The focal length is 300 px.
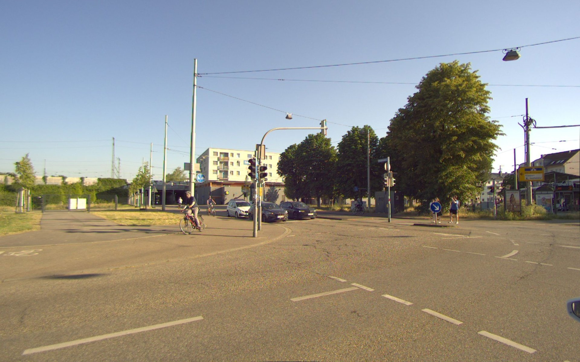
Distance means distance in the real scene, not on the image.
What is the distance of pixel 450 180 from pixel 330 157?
2649cm

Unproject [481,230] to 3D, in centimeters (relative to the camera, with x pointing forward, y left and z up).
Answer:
(1284, -818, -196)

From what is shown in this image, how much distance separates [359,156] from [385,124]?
14.4 metres

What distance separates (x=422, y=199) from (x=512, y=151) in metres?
16.1

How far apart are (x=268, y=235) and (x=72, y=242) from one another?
6.90 m

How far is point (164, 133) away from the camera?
3310 centimetres

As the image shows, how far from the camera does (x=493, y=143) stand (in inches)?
1158

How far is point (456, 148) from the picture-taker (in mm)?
27848

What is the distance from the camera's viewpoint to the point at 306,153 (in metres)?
53.3

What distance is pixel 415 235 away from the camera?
37.6 feet

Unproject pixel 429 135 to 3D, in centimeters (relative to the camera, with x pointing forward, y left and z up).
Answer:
(3444, -1589, 528)

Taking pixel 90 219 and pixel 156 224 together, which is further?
pixel 90 219

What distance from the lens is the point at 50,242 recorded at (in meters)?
9.84

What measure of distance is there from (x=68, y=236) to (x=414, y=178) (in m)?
32.4

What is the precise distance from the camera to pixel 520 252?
25.8 ft

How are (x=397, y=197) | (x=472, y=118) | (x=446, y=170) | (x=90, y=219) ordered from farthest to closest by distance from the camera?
(x=397, y=197) > (x=446, y=170) > (x=472, y=118) > (x=90, y=219)

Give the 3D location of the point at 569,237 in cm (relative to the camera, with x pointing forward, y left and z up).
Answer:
(1040, -971, -183)

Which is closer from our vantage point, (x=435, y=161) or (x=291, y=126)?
(x=291, y=126)

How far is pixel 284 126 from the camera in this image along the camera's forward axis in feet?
53.0

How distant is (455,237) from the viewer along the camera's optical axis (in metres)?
10.9

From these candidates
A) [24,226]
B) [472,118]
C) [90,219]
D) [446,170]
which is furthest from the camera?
[446,170]

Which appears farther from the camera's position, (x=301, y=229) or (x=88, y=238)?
(x=301, y=229)

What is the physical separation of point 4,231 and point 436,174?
32198 mm
